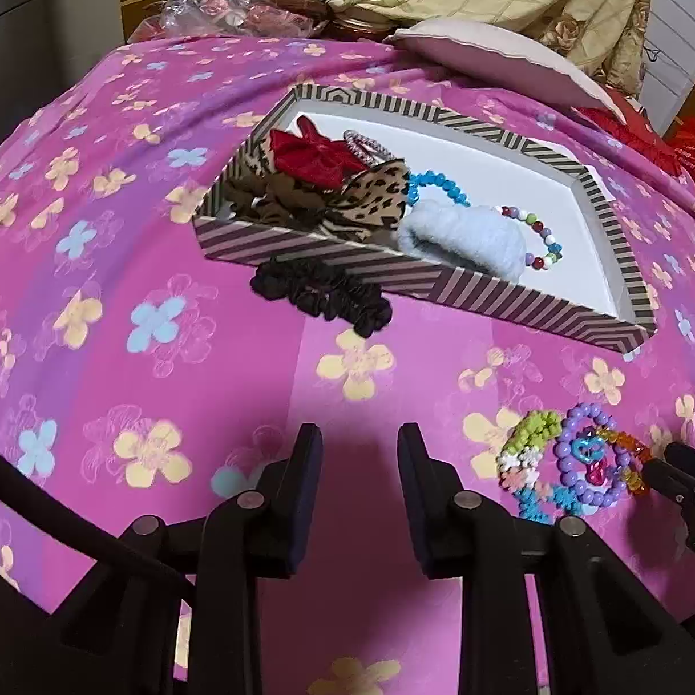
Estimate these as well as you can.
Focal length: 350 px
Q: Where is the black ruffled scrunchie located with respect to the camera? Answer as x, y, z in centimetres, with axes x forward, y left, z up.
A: 19.3, 2.2, 2.7
